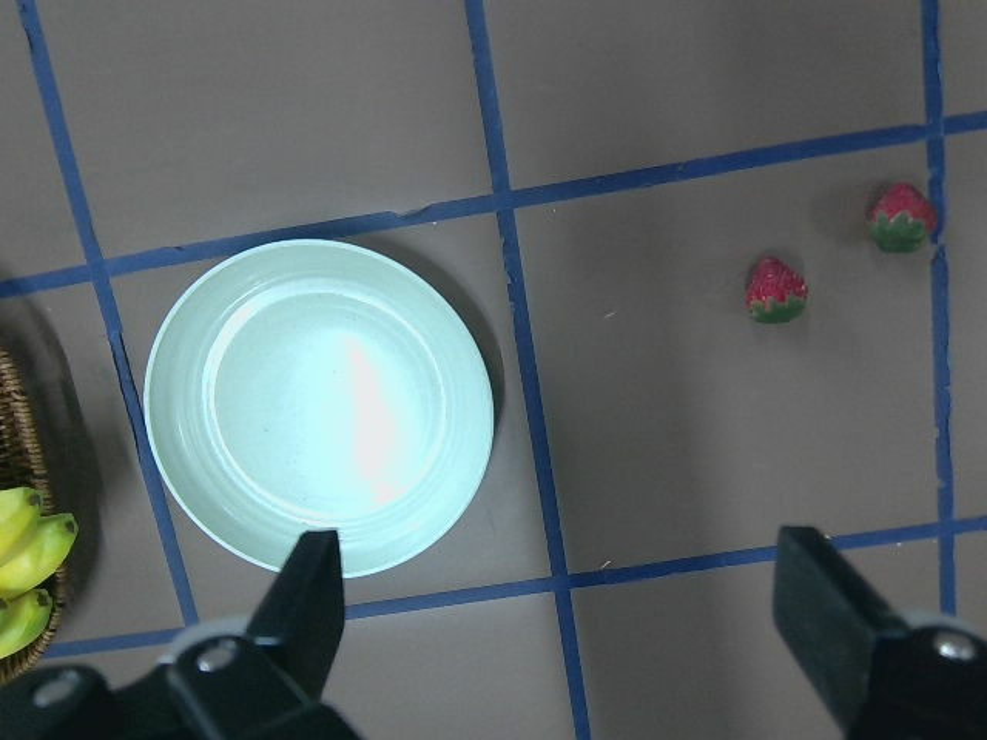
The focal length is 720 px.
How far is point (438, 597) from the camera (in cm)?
45.8
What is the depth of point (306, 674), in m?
0.12
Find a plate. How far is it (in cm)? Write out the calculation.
Position in the image: (316, 386)
Edges: (145, 392), (493, 421)
Size in the image = √((493 - 145)² + (421 - 392)²) = 349 px
Physical size ≈ 19.8 cm
Distance = focal length · physical size / size in the image = 720 · 19.8 / 349 = 40.8 cm
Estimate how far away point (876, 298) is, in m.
0.41
